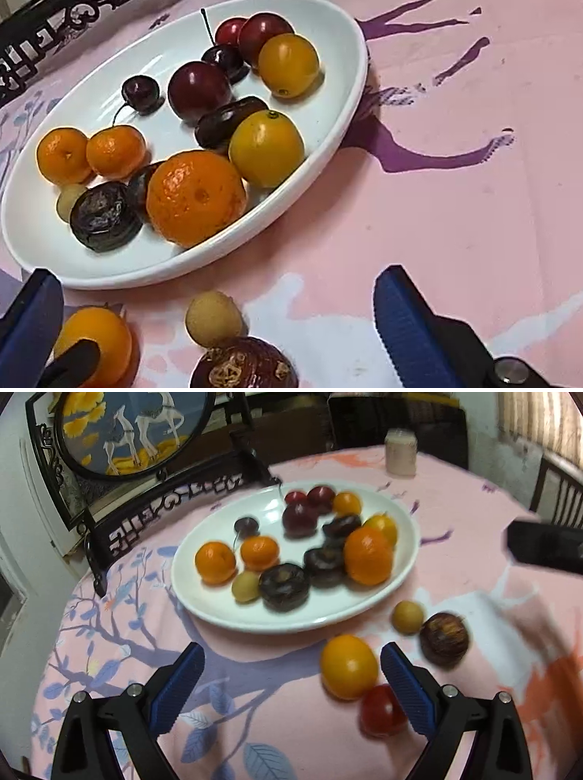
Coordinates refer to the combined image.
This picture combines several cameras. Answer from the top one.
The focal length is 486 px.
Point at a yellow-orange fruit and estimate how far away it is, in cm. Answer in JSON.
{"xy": [104, 335], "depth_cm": 20.4}
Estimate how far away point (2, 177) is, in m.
0.425
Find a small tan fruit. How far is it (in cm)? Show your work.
Pixel: (213, 317)
Endpoints: (186, 329), (238, 308)
Span in pixels = sqrt((238 - 186)^2 + (329 - 308)^2) = 56 px
Physical span ≈ 2.4 cm
Depth = focal length * physical span / span in pixels = 486 * 2.4 / 56 = 20.8 cm
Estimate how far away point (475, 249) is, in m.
0.174
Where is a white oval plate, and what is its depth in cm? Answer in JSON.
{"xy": [338, 26], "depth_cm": 28.8}
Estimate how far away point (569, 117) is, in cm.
18.7
